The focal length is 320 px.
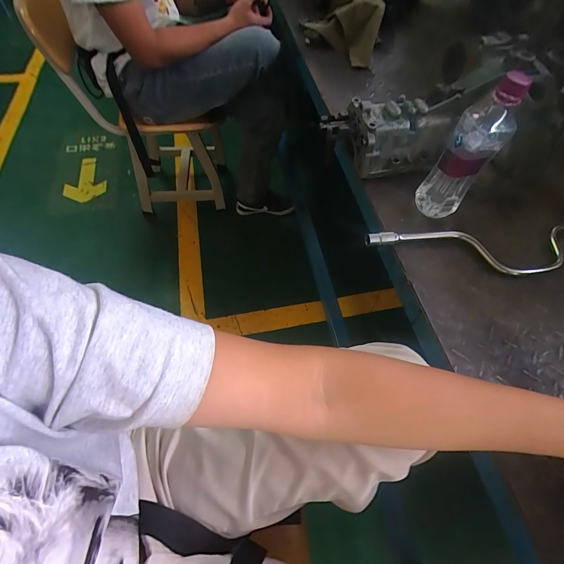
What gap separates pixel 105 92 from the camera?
97.6 cm

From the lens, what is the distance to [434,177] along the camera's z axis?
494 millimetres

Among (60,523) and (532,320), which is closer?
(60,523)

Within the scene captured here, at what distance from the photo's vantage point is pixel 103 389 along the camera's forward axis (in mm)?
190

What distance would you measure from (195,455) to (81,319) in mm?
229

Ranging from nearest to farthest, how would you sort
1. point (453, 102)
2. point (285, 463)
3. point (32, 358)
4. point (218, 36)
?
1. point (32, 358)
2. point (285, 463)
3. point (453, 102)
4. point (218, 36)

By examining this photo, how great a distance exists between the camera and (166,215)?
4.482ft

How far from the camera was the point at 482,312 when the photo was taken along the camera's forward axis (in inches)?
16.82

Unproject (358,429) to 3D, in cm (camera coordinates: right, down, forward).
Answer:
(6.0, 11.7, 25.1)

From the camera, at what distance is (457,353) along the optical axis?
393mm

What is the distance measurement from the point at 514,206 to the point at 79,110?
1947mm

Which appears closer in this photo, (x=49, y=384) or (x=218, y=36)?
(x=49, y=384)

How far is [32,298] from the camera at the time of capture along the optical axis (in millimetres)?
177

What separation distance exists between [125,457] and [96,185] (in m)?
1.467

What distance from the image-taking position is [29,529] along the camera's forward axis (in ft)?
0.554

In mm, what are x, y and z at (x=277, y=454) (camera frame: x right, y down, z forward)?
(-5, 174, 322)

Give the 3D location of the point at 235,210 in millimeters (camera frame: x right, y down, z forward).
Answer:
(-204, -316, 1410)

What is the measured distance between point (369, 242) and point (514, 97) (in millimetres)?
233

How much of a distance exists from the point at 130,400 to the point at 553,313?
520 millimetres

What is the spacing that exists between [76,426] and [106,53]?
3.224 ft

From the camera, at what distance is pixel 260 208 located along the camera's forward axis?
4.593ft

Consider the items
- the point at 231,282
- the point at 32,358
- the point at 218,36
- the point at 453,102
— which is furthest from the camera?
the point at 231,282

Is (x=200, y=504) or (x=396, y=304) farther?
(x=396, y=304)
